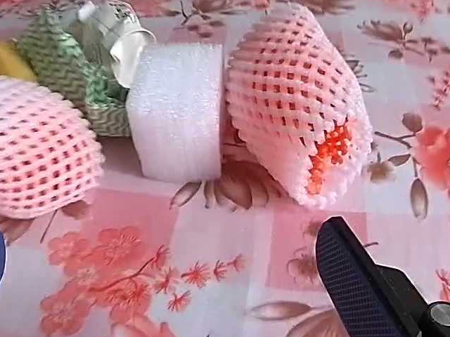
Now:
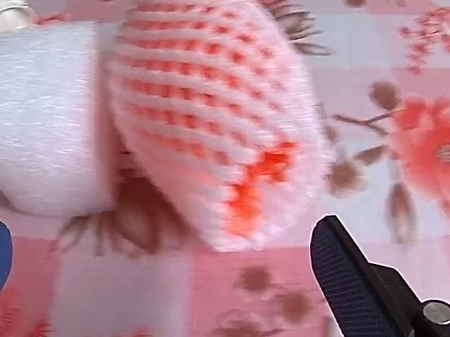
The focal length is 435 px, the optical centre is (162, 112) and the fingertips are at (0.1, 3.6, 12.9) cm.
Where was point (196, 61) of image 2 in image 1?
[297, 72]
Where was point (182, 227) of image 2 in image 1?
[268, 191]
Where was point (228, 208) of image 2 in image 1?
[305, 176]
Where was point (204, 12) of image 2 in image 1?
[301, 44]
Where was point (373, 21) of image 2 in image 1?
[408, 70]
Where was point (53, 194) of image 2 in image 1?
[182, 161]
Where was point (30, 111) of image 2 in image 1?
[179, 97]
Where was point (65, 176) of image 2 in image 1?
[195, 149]
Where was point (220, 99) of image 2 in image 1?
[311, 100]
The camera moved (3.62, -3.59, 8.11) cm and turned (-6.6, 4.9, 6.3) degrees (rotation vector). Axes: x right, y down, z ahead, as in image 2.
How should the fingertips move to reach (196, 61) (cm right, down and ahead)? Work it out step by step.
Match in image 1: (297, 72)
Lens distortion: too large to triangulate
Estimated depth: about 14.0 cm
Right of the camera = (x - centre x) * depth / focal length = (196 - 162) * 14.0 / 435 = 1.1 cm
Down from the camera = (y - centre y) * depth / focal length = (61 - 112) * 14.0 / 435 = -1.6 cm
From the fingertips = (right, down, depth) - fingertips = (1.1, -1.6, 14.0) - (0.1, 3.6, 12.9) = (1.0, -5.2, 1.1) cm
If I closed now, would that point be between the fingertips? no
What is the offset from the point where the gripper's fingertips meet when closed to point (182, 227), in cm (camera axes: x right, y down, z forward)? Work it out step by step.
Match in image 1: (268, 191)
Lens distortion: small
Corrected for the turn = (268, 191) rotated by (6.6, -4.9, -6.3) degrees = (233, 130)
Shift in y = 130 - 227 = -97 px
Pixels from centre = 130 - 112 = 18 px
Depth = (focal length * move down - pixels from centre * move ahead) / shift = (435 * (-3.59) - 18 * 8.11) / (-97) = (-1561.65 - 145.98) / (-97) = -1707.63 / (-97) = 17.6 cm
Right of the camera = (x - centre x) * depth / focal length = (182 - 162) * 17.6 / 435 = 0.8 cm
Down from the camera = (y - centre y) * depth / focal length = (227 - 112) * 17.6 / 435 = 4.7 cm
From the fingertips = (right, down, depth) - fingertips = (0.8, 4.7, 17.6) - (0.1, 3.6, 12.9) = (0.7, 1.1, 4.7) cm
If I closed now, would that point be between the fingertips? no
